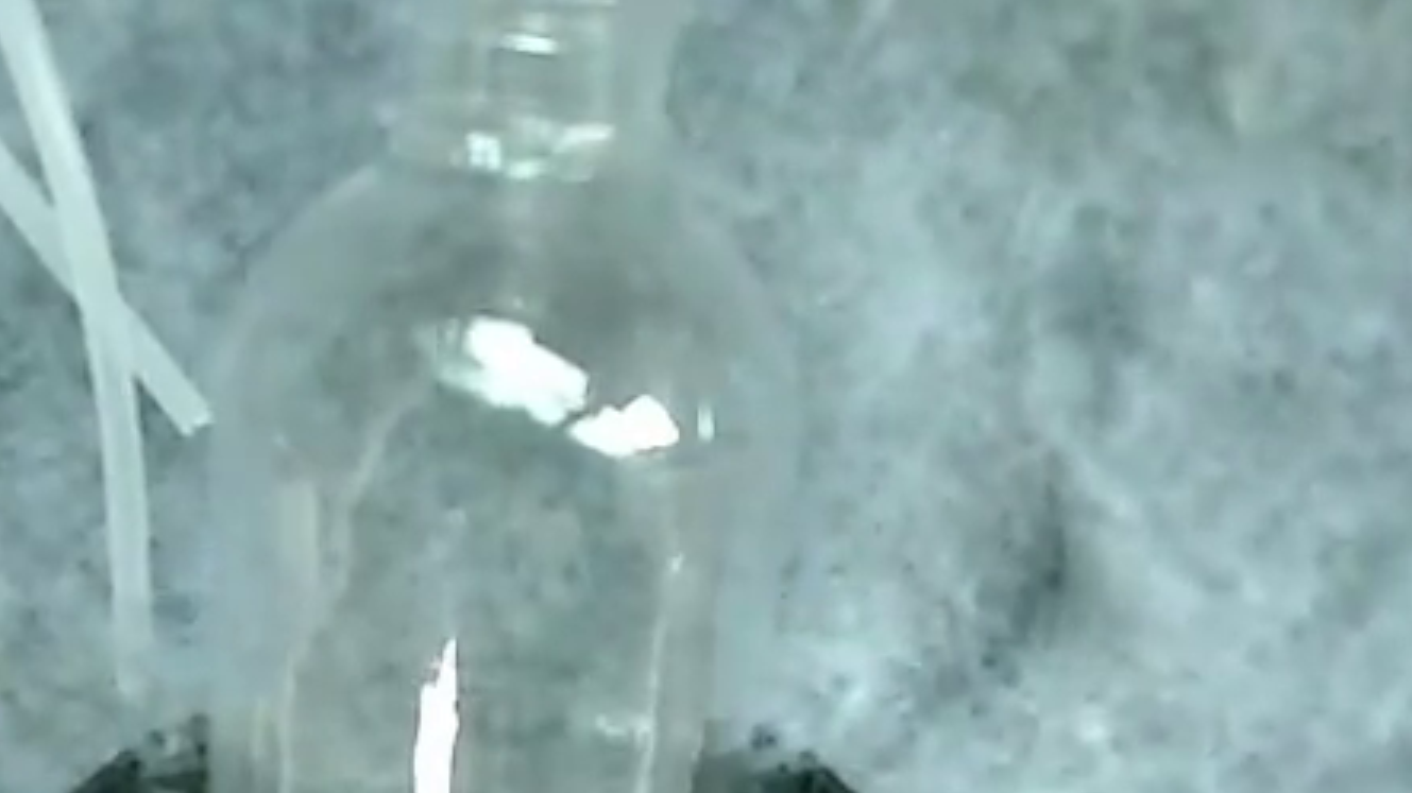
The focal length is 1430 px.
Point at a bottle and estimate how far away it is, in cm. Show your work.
Location: (492, 450)
Edge pixels: (215, 593), (722, 609)
Apparent size = √((722 − 215)² + (609 − 593)²) = 507 px
True size ≈ 4.3 cm
Distance = focal length × true size / apparent size = 1430 × 4.3 / 507 = 12.1 cm
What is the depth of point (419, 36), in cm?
11.2
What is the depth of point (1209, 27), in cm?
11.1
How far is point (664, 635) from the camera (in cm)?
11.8
